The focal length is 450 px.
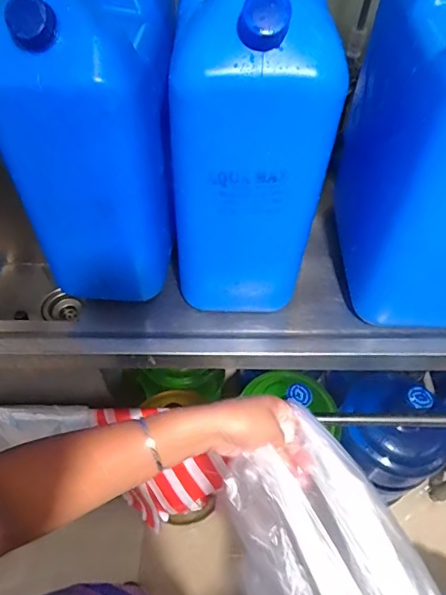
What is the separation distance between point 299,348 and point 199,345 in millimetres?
145

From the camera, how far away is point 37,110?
0.436 m

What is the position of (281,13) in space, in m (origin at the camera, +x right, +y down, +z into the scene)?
(0.045, -0.223, 0.354)

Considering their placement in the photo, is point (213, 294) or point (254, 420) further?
point (213, 294)

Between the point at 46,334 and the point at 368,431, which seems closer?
the point at 46,334

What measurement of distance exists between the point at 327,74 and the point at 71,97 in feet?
0.803

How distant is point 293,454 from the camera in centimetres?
48.9

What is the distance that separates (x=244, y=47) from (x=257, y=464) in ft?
1.295

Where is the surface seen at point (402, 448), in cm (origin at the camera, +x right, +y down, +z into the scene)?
(41.6, 35.3, 108.4)

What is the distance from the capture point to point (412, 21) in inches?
19.45

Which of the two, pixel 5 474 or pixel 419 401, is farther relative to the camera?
pixel 419 401

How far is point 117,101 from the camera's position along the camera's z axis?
17.77 inches

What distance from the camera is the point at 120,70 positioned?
424mm

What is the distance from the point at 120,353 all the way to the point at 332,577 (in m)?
0.371

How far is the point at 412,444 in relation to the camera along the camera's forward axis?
1.080 meters

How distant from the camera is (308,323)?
692 mm

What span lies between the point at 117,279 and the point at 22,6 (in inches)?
14.66

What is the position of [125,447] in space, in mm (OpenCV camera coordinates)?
(-91, 139, 410)

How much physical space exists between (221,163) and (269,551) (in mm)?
402

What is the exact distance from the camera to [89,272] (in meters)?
0.648

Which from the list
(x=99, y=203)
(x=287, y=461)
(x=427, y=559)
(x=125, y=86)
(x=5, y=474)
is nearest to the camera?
(x=5, y=474)

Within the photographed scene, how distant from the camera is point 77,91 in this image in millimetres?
428

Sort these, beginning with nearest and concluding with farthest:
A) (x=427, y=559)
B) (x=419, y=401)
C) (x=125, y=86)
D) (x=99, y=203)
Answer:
(x=125, y=86), (x=99, y=203), (x=419, y=401), (x=427, y=559)
